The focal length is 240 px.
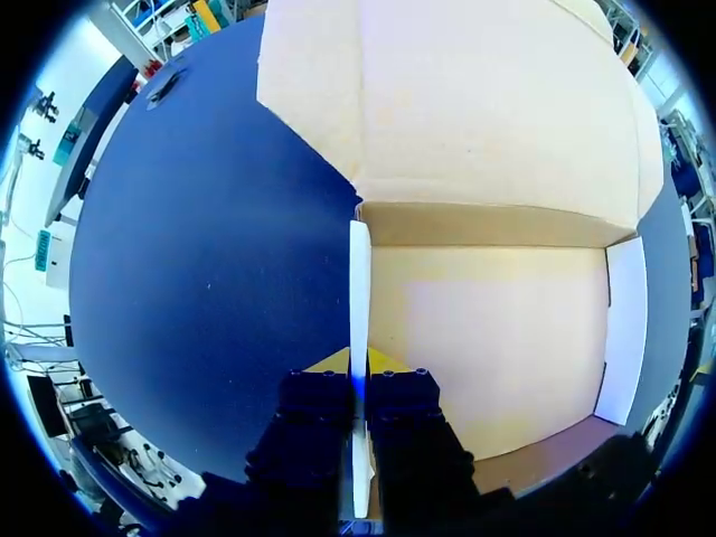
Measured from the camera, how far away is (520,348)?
0.320ft

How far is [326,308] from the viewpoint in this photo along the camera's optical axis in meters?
0.120

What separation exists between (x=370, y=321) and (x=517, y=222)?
8.6 cm

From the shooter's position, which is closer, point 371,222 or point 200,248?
point 371,222

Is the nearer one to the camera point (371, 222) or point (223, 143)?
point (371, 222)

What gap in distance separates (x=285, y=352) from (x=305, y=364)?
0.013 m

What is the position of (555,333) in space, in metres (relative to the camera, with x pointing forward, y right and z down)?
(0.096, 0.111, 0.041)

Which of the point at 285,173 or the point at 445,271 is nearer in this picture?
the point at 445,271

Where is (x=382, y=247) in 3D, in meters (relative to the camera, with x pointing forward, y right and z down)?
(0.114, 0.011, -0.007)

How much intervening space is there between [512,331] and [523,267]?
3.4cm

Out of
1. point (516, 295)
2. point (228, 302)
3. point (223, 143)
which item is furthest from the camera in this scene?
point (223, 143)

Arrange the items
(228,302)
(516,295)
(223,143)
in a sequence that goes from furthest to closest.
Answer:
1. (223,143)
2. (228,302)
3. (516,295)

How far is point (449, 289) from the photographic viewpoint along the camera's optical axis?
10.7 cm

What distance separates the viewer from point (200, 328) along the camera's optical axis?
0.126 meters

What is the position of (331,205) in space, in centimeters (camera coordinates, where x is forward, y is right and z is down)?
(13.0, -1.6, -3.2)

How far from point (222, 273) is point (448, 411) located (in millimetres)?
153

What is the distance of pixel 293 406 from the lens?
0.208 feet

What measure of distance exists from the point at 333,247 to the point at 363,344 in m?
0.057

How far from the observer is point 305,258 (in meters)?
0.126

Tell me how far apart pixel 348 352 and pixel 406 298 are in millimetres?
37

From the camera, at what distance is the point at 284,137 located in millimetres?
144

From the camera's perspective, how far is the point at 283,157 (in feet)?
0.461

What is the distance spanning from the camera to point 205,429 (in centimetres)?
11.3
